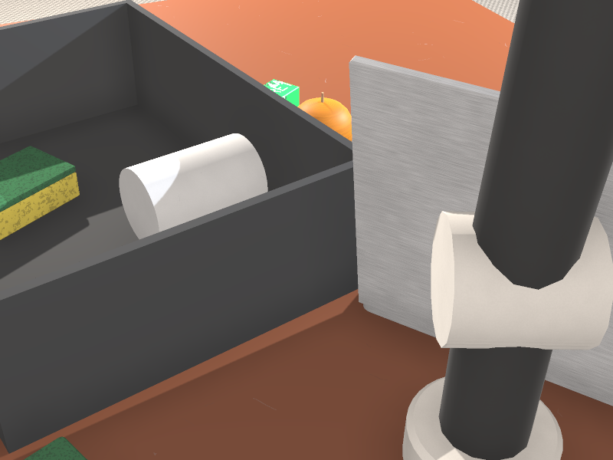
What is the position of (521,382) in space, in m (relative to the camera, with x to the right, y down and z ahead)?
(0.118, 0.084, 0.458)

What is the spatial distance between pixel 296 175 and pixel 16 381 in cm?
29.1

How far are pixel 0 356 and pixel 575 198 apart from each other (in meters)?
0.34

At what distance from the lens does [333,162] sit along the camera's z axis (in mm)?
649

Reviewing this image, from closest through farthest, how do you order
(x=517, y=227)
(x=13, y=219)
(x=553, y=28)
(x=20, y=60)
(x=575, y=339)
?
(x=553, y=28)
(x=517, y=227)
(x=575, y=339)
(x=13, y=219)
(x=20, y=60)

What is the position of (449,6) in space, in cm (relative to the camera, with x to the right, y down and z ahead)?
(20.9, -32.6, 121.4)

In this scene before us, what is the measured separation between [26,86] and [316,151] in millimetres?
352

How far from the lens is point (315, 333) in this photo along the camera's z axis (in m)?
0.63

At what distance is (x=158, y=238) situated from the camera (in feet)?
1.73

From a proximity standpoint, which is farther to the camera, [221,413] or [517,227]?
[221,413]

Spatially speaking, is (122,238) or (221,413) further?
(122,238)

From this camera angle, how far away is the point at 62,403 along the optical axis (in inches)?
21.32

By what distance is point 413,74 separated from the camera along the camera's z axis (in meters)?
0.48

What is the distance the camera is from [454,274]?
41.4cm

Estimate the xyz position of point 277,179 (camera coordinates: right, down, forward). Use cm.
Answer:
(-2.5, -4.5, 72.9)

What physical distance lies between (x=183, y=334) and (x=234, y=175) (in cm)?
16.0

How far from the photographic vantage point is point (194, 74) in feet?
2.60

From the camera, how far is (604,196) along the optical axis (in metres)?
0.47

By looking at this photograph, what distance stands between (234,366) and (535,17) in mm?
358

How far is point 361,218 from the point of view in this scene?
58.6 centimetres

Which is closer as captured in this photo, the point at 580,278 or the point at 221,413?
the point at 580,278

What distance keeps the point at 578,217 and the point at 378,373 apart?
252 millimetres

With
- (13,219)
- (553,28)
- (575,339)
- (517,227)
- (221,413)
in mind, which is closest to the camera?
(553,28)
